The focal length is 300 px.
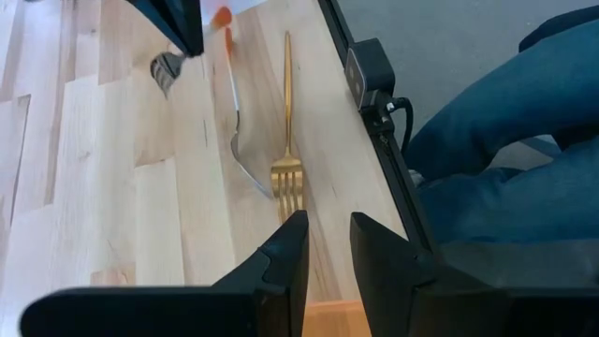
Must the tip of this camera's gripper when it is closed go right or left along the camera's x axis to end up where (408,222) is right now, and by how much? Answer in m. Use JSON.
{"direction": "right", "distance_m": 0.074}

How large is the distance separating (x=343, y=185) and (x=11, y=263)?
0.319 meters

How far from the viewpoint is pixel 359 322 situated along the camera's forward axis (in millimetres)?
220

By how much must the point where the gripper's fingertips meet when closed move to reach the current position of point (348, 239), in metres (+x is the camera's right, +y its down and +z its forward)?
(0.027, 0.035, 0.134)

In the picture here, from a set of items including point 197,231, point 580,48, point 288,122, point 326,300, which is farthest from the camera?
point 580,48

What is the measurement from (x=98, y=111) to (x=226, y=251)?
22.5cm

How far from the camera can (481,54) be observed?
109.9 centimetres

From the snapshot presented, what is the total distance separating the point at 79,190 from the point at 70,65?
0.175 metres

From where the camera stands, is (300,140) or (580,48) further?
(580,48)

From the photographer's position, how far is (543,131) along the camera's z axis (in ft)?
1.889

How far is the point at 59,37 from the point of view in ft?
1.283

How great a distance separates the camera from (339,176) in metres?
0.263

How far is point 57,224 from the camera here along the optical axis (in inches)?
11.44

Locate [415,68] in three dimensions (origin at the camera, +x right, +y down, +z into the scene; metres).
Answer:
(0.418, -0.382, 1.118)

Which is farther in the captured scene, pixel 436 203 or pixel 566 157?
pixel 436 203

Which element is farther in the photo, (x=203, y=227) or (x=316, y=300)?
(x=203, y=227)

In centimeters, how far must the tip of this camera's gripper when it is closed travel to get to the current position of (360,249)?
2.1

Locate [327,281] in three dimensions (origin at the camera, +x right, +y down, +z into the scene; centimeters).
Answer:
(1.9, 8.5, 23.4)

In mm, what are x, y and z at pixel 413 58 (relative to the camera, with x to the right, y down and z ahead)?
(417, -427, 1135)

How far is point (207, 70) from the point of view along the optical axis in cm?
33.1

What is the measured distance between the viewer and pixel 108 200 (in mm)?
292

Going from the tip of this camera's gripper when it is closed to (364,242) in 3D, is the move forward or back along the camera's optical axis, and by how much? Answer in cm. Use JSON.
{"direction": "back", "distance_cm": 2.4}

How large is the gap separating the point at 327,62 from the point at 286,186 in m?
0.140

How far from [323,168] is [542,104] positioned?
1.659ft

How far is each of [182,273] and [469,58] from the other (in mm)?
1216

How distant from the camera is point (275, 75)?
12.36 inches

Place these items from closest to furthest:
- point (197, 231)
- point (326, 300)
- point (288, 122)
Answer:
point (326, 300) → point (197, 231) → point (288, 122)
